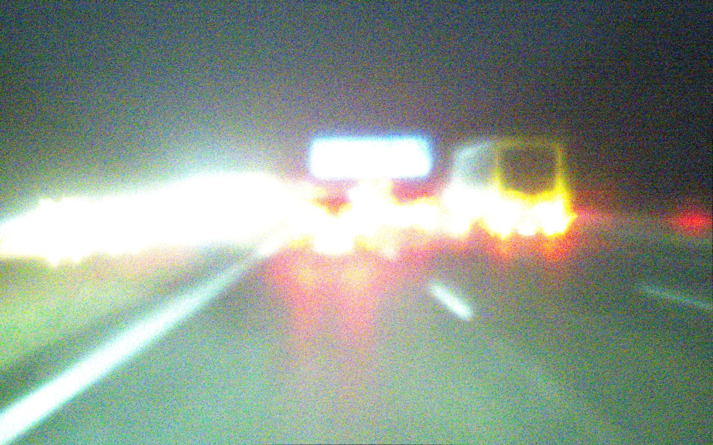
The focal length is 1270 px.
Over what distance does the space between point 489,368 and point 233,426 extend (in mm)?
3657

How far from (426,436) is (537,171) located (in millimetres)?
40114

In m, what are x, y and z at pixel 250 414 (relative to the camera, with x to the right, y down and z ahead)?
(-0.74, 1.40, 9.07)

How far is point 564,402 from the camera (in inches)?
381

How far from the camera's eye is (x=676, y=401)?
981cm

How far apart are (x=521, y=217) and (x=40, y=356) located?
3670 centimetres

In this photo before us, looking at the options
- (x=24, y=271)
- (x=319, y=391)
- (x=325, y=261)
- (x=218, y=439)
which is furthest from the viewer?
(x=325, y=261)

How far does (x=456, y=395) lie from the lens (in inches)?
393

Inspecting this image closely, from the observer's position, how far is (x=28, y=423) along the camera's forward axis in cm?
865

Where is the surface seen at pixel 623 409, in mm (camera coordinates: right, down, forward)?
(1960, 1392, 9268)

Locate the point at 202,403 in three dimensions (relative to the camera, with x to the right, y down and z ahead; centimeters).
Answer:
(-114, 139, 958)

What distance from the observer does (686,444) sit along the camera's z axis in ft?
26.3

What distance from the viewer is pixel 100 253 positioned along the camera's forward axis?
55.6 ft

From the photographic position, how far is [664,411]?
936 cm

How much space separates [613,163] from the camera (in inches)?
1873

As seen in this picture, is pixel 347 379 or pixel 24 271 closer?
pixel 347 379

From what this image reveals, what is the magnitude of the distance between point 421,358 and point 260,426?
362 cm

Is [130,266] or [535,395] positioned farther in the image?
[130,266]

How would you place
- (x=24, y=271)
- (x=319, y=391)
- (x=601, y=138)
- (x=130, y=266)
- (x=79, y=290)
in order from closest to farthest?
1. (x=319, y=391)
2. (x=24, y=271)
3. (x=79, y=290)
4. (x=130, y=266)
5. (x=601, y=138)

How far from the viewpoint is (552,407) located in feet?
31.2

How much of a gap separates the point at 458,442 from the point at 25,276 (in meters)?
6.55

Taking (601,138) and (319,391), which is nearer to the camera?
(319,391)

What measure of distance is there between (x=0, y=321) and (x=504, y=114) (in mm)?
37304
